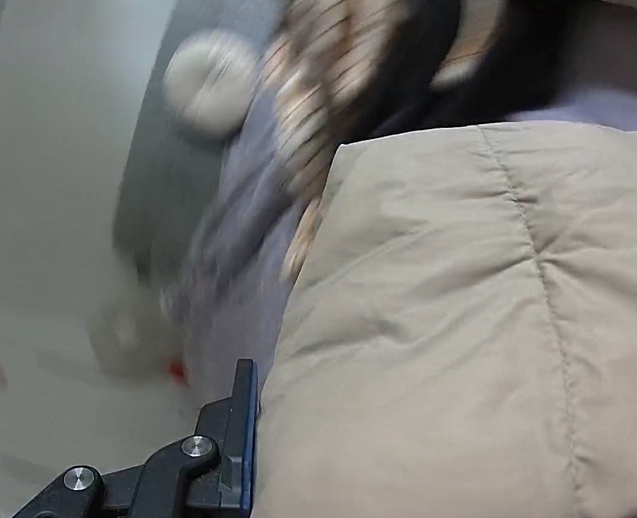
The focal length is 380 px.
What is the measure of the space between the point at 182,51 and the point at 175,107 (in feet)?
0.736

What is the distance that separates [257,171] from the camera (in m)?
1.050

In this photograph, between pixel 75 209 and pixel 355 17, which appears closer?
pixel 355 17

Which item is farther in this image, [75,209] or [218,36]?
[75,209]

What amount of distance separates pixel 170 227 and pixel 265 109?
77.4 centimetres

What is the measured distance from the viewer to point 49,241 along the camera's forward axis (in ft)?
5.536

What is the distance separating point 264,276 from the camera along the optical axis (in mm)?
903

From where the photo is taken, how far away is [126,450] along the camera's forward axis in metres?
1.754

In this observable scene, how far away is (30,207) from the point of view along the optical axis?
1.584 metres

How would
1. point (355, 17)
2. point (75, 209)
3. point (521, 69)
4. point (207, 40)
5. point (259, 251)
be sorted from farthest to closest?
1. point (75, 209)
2. point (207, 40)
3. point (259, 251)
4. point (355, 17)
5. point (521, 69)

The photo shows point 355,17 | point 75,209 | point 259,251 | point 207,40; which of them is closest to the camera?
point 355,17

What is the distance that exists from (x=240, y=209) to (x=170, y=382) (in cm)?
161.8

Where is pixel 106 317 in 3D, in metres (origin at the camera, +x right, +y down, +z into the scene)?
(-1.226, 0.339, 1.971)

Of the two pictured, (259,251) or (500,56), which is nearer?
(500,56)

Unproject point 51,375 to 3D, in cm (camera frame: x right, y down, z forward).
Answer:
(-159.0, 70.0, 181.4)

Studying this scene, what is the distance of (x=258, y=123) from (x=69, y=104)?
1.025m

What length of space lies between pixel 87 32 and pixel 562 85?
1.816m

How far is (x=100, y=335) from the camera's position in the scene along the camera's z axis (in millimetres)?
1941

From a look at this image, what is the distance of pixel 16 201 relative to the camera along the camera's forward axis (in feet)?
5.077

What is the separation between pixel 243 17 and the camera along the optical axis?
3.933 ft

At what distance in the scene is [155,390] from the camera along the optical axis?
216.1 centimetres

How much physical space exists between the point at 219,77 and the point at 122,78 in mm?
555

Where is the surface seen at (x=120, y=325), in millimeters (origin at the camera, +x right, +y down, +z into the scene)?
(-1135, 379, 1969)
